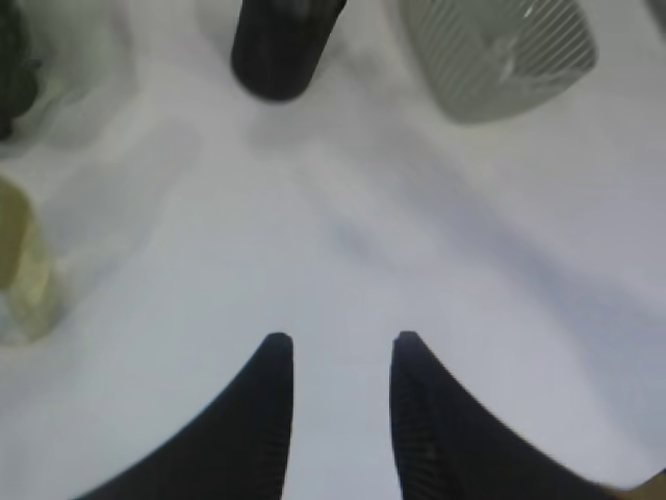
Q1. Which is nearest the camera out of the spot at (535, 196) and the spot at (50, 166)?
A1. spot at (50, 166)

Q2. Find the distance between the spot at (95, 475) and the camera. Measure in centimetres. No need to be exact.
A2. 34

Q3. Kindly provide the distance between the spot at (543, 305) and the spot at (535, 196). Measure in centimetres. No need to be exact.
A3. 12

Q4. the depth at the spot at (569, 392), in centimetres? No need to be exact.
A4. 49

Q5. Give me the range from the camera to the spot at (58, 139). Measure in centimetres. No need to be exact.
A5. 41

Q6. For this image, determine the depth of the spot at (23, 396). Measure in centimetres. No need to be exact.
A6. 34

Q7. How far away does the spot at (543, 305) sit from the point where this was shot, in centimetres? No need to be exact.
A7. 51

